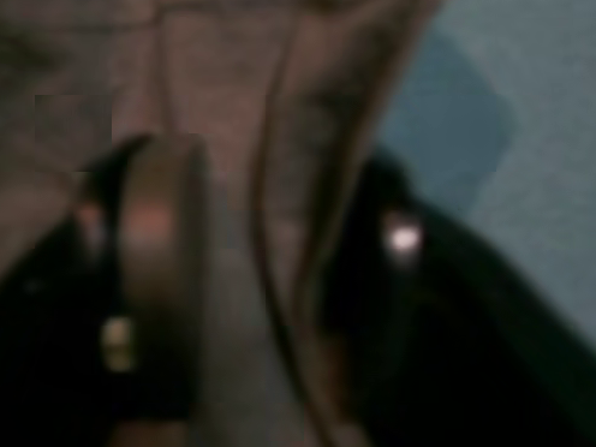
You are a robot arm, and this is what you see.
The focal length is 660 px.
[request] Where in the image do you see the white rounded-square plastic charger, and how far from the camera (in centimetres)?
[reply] Not in the image
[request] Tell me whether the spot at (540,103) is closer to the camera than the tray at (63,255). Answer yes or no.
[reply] No tray visible
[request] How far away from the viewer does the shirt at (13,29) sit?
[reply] Roughly 12.3 centimetres
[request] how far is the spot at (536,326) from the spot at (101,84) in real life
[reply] Roughly 9.0 centimetres
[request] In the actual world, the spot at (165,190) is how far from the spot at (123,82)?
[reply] Roughly 4.4 centimetres
